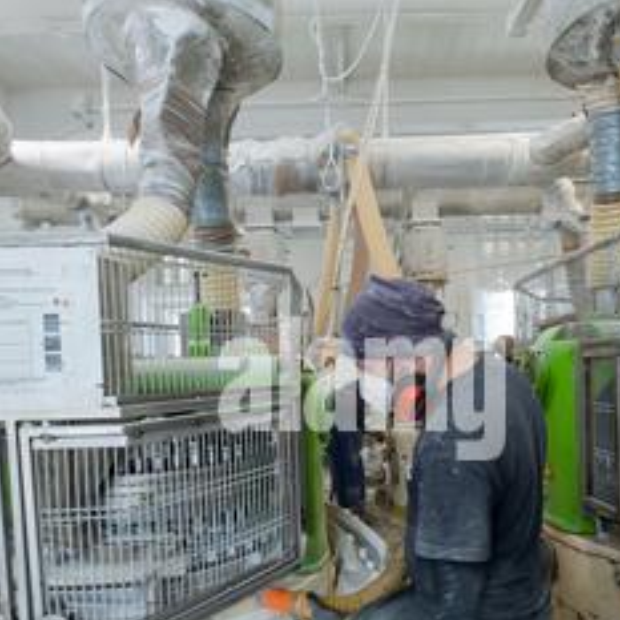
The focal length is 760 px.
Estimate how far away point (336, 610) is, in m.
2.079
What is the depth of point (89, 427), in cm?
161.9
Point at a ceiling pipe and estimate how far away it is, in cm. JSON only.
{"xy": [312, 153], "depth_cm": 395.7}
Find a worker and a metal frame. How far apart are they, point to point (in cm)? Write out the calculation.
Worker: at (456, 546), depth ≈ 179.0 cm
Metal frame: at (129, 440), depth ≈ 162.8 cm
Difference in the image plane ≈ 76.6 cm
Depth difference = 179.0 - 162.8 = 16.2 cm
Straight-line distance = √(difference in the image plane² + depth difference²) = √(76.6² + 16.2²) = 78.3 cm
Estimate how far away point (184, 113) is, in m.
2.562
